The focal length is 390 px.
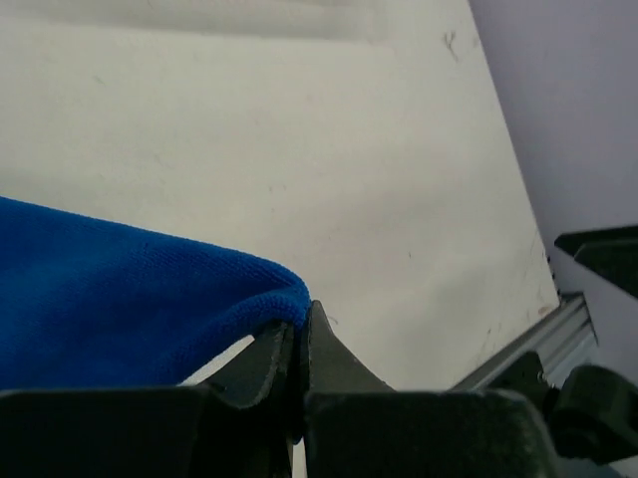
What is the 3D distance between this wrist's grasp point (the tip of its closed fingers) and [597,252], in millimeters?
202

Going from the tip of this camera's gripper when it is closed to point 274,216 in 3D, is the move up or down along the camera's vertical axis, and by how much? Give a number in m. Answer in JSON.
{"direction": "up", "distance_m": 0.048}

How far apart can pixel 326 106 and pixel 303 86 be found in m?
0.032

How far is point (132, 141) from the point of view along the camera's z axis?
0.302 meters

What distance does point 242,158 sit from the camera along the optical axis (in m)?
0.354

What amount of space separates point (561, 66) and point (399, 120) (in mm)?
323

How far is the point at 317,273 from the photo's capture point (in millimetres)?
377

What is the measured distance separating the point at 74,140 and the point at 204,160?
0.096 meters

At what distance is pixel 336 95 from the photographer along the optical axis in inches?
17.09

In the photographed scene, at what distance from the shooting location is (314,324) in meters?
0.115

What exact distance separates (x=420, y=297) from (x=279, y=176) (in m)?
0.214

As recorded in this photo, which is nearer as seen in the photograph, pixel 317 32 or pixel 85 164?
pixel 85 164

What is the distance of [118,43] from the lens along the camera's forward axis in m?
0.309

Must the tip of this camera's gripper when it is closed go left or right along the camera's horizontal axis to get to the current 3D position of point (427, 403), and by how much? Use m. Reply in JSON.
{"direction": "right", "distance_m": 0.017}

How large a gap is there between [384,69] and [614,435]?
1.523 feet

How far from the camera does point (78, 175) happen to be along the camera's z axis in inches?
10.91

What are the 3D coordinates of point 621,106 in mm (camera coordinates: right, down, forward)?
(429, -197, 556)

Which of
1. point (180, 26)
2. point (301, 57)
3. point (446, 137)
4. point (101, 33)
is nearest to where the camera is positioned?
point (101, 33)

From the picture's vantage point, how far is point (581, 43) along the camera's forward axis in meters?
0.573

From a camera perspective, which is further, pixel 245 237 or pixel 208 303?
pixel 245 237

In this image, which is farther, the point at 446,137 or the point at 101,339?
the point at 446,137

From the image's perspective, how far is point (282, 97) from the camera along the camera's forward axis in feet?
1.285

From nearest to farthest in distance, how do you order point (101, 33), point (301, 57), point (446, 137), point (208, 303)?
point (208, 303)
point (101, 33)
point (301, 57)
point (446, 137)

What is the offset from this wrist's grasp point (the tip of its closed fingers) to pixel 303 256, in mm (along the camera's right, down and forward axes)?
(-13, -11, 224)

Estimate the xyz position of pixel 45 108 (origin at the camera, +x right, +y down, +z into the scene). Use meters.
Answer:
(-0.199, -0.095, 0.273)

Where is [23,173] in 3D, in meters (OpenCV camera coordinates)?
(-0.204, -0.046, 0.259)

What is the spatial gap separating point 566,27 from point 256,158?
21.37 inches
